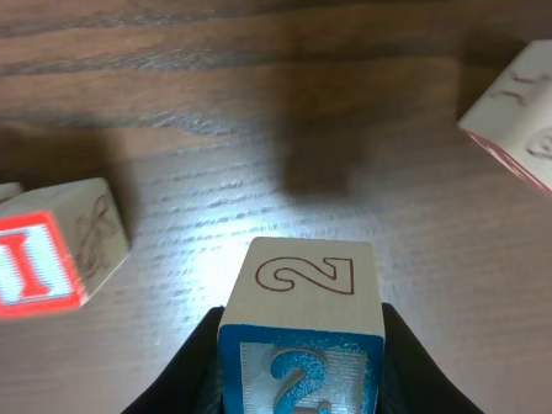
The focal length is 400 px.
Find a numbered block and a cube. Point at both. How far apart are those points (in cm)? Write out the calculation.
Numbered block: at (302, 319), depth: about 7.2 cm
Cube: at (47, 245), depth: about 10.6 cm
Offset in the image plane: about 6.8 cm
Depth offset = 10.6 - 7.2 = 3.4 cm
Straight-line distance = sqrt(offset in the image plane^2 + depth offset^2) = sqrt(6.8^2 + 3.4^2) = 7.6 cm
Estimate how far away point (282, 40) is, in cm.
11.6
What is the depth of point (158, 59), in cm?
11.9
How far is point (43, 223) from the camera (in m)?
0.105
